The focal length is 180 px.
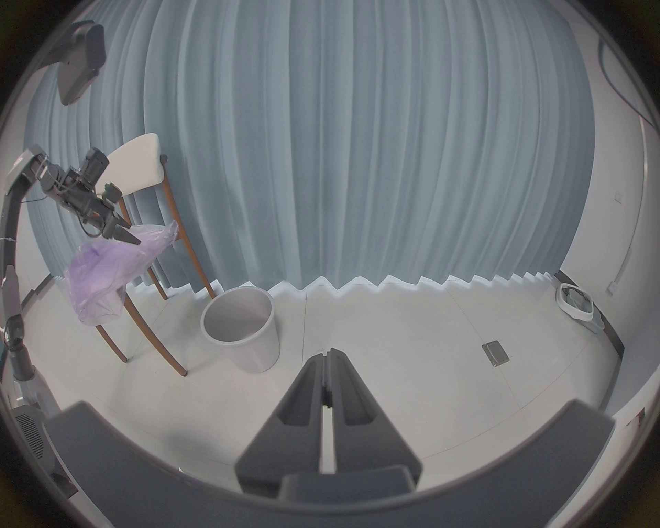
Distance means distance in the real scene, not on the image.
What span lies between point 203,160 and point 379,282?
0.95 metres

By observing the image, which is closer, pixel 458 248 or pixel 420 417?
pixel 420 417

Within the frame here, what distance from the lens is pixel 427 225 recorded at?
0.71m

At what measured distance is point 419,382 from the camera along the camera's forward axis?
1.569 ft

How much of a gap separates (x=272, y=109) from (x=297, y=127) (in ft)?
0.38

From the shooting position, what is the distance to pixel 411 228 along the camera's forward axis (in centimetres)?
73.0

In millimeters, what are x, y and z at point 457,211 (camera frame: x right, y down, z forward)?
(568, -232, 664)

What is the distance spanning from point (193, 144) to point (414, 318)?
110.7 cm

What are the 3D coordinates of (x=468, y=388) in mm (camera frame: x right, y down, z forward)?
(472, 421, 427)

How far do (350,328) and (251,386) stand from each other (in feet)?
1.38

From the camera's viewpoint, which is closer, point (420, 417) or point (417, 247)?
point (420, 417)

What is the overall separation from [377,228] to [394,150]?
1.066 feet

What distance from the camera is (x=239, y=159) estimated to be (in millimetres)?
512

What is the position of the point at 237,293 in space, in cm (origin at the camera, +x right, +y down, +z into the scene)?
(-31.7, 10.0, 56.3)

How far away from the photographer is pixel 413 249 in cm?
79.0

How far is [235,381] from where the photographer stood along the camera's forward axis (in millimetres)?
492

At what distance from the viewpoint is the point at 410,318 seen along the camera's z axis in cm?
69.9

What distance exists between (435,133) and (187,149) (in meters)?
0.89

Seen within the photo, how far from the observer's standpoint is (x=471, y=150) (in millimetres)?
507

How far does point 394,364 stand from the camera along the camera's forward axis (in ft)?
1.78

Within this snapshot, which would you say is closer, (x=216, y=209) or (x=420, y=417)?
(x=420, y=417)
